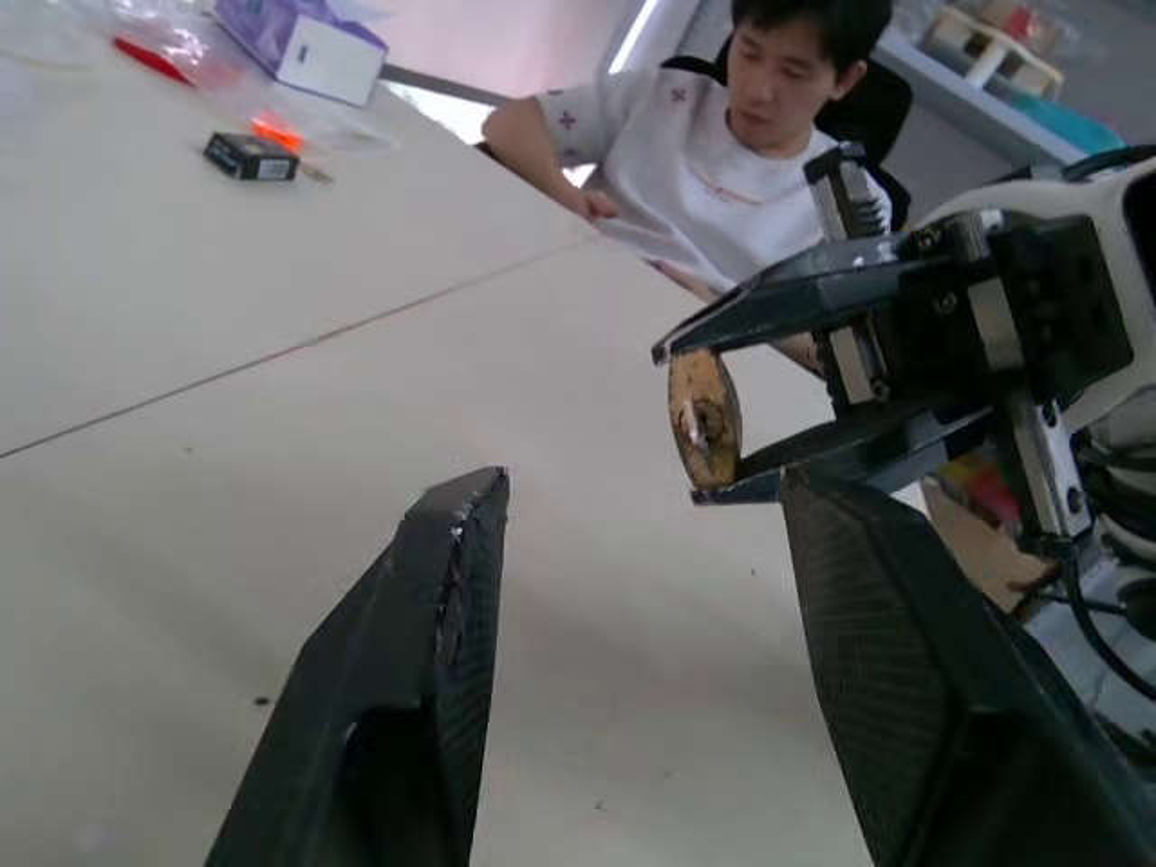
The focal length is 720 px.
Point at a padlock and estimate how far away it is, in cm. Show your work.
Location: (703, 418)
Opposite edges: (672, 424), (738, 415)
Span in the image = √((738 − 672)² + (424 − 415)²) = 67 px
Actual span ≈ 1.2 cm
Distance = focal length × actual span ÷ span in the image = 720 × 1.2 ÷ 67 = 12.9 cm
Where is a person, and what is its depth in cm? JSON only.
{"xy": [723, 145], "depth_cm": 92.8}
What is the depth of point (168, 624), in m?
0.181
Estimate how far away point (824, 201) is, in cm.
17.9
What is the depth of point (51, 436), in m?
0.208
